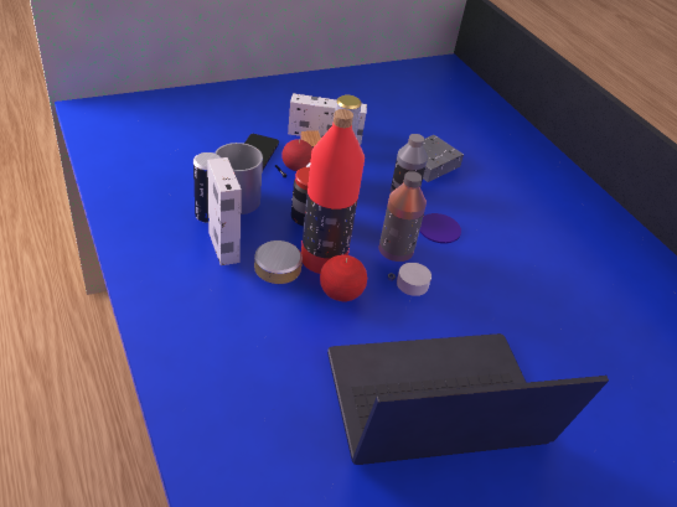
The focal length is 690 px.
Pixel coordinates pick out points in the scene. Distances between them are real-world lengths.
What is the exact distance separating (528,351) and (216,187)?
59.7cm

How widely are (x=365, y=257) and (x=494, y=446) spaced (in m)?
0.438

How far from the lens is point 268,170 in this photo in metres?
1.472

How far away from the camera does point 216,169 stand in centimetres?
117.6

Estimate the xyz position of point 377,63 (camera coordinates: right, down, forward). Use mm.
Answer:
(105, -514, 1877)

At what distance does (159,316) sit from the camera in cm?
114.5

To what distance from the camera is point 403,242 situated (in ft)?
4.187

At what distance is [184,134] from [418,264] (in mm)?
624

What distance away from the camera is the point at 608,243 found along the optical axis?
1422mm

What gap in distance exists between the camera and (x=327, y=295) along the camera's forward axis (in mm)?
1201

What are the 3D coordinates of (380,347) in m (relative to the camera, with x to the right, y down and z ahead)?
(0.068, 0.154, 1.136)

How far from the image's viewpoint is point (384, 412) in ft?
2.820

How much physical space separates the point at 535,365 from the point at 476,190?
0.472 meters

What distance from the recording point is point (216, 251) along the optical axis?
1.264 metres

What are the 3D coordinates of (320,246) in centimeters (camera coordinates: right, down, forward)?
(-3.2, -1.3, 121.7)

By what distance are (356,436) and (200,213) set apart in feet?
1.772

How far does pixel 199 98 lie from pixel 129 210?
435 millimetres

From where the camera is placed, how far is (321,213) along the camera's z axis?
116.9cm
